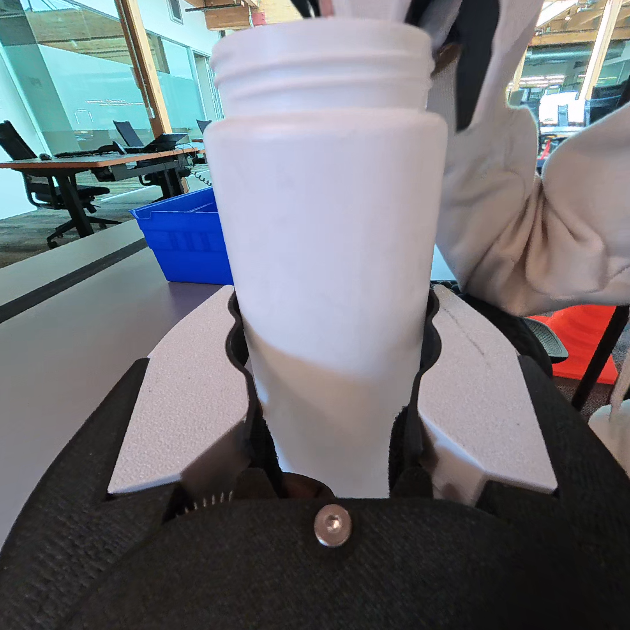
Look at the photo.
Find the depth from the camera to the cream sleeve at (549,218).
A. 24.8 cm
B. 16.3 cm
A

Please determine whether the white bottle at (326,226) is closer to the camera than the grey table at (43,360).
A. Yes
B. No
A

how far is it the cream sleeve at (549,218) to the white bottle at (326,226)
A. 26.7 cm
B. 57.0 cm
A

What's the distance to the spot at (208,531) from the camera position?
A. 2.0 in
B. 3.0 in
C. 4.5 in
A

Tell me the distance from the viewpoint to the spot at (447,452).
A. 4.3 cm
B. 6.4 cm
B

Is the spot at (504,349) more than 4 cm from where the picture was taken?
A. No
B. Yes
B

